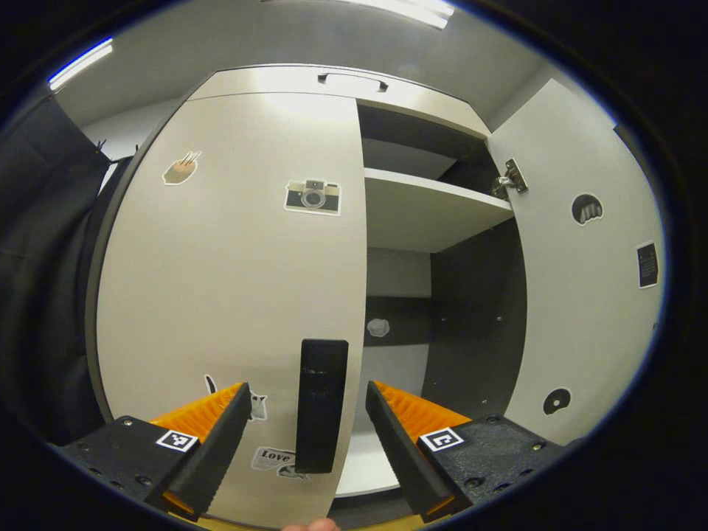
Question: Which one is closer up, pixel x=304, y=290 or pixel x=387, y=108?
Answer: Pixel x=304, y=290.

Question: Work out which of pixel x=359, y=137 and pixel x=509, y=307 is closer to the camera.
Answer: Pixel x=359, y=137.

Question: Please tell me the depth of pixel x=123, y=338 as seen from the camera. Roughly is fine.
Answer: 12 centimetres.

